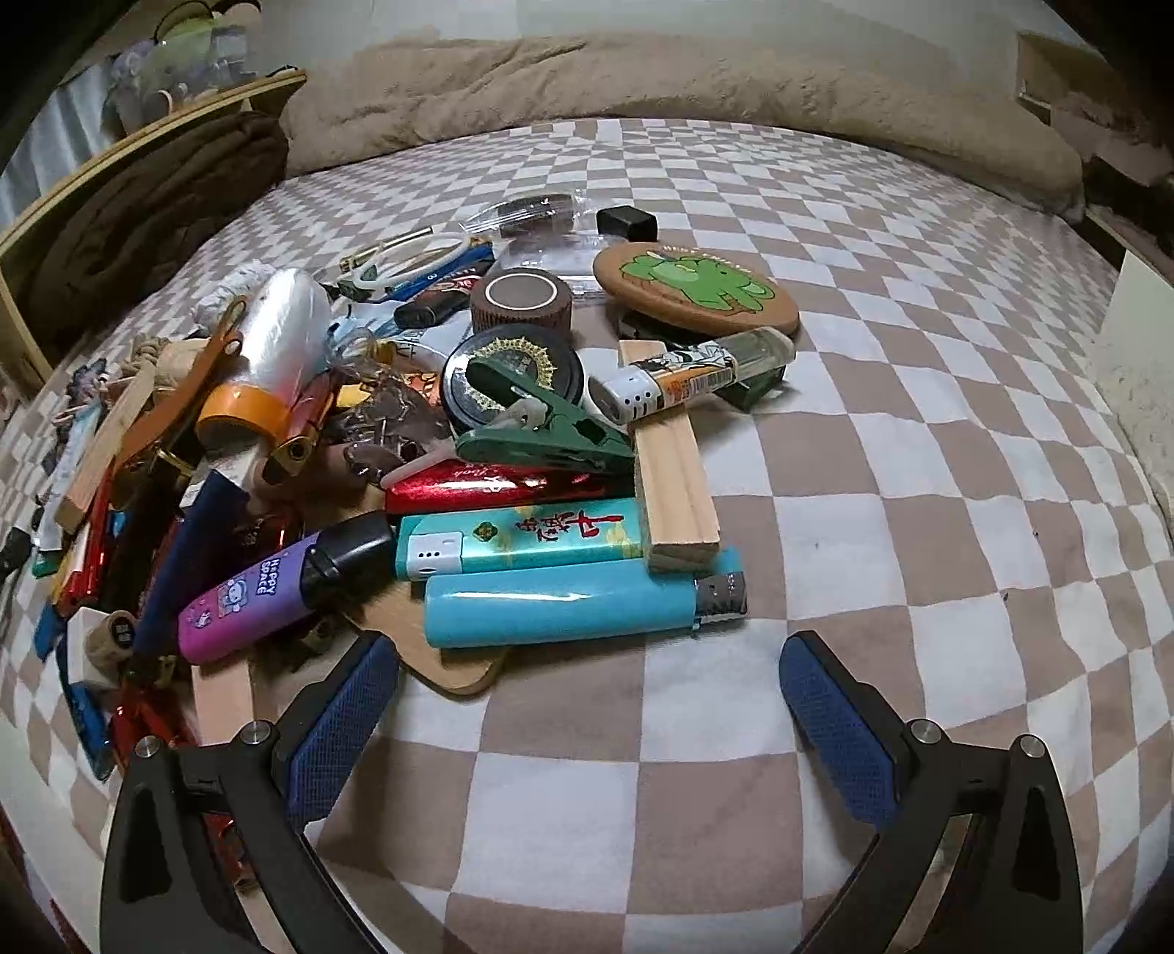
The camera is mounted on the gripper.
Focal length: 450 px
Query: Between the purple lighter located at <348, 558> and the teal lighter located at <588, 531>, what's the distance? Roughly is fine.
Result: approx 69mm
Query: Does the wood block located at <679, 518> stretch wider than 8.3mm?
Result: Yes.
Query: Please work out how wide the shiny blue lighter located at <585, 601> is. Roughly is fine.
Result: Just about 18mm.
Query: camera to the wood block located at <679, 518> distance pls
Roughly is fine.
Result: 108mm, roughly.
